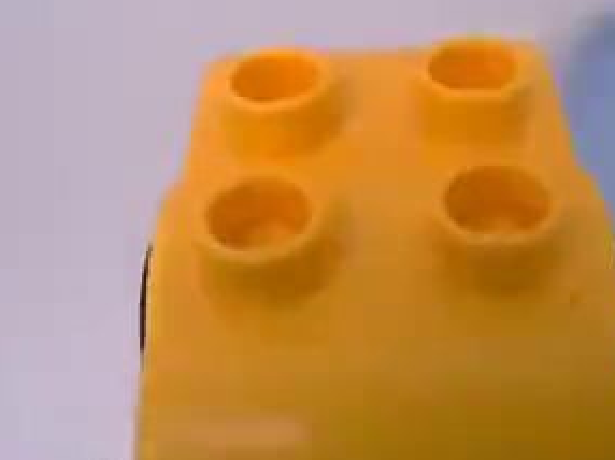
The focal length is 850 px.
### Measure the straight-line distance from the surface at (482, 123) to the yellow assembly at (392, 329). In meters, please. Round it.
The distance is about 0.02 meters.

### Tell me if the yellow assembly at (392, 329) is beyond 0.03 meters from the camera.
Yep.

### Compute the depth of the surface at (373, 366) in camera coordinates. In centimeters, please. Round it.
About 6 centimeters from the camera.

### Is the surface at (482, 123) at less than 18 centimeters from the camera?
Yep.

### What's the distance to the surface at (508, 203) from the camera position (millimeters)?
Depth: 70 millimeters.

